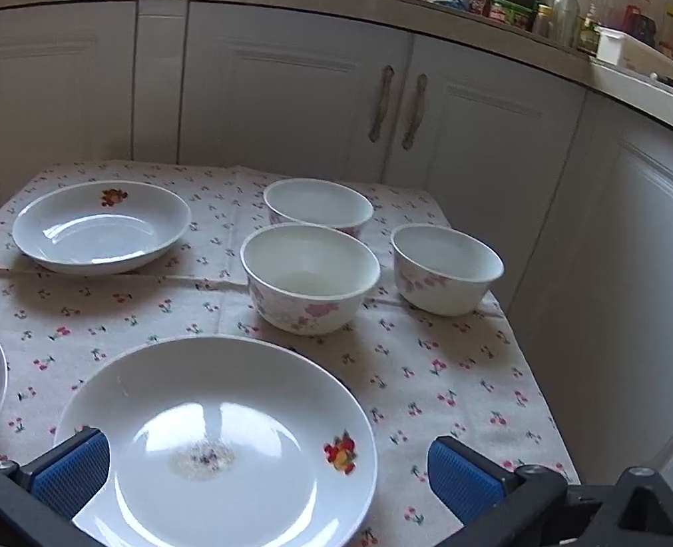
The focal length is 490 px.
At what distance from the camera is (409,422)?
33.6cm

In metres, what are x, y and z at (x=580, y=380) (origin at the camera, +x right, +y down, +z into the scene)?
(0.465, 0.188, 0.840)

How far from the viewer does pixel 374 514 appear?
0.266 metres

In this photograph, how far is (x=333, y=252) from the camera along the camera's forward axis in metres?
0.437

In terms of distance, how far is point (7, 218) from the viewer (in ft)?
1.579

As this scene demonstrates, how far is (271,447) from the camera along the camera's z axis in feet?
0.944

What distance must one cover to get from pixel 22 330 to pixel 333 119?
0.660 metres

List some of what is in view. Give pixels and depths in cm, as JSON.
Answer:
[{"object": "cherry-print cloth", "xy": [421, 372], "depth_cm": 38.4}]

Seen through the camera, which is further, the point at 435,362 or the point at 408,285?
the point at 408,285

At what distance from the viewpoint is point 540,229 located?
3.364 ft

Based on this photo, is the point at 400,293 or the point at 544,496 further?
the point at 400,293

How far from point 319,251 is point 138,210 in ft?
0.725

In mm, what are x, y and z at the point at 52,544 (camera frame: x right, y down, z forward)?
(-40, 38, 54)

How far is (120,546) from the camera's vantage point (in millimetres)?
198

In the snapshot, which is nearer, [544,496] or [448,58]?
[544,496]

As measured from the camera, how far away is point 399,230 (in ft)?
1.556

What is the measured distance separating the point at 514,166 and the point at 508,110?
0.118 metres

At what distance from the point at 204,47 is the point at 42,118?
1.079ft
